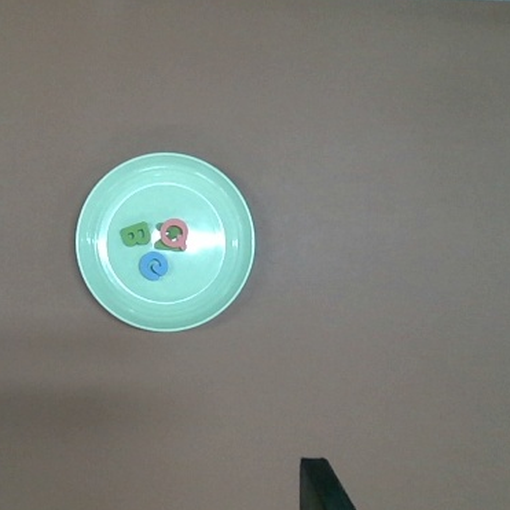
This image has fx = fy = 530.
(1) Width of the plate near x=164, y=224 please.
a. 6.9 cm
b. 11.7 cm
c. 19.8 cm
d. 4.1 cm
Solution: c
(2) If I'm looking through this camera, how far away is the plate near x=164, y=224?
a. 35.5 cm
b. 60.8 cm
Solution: b
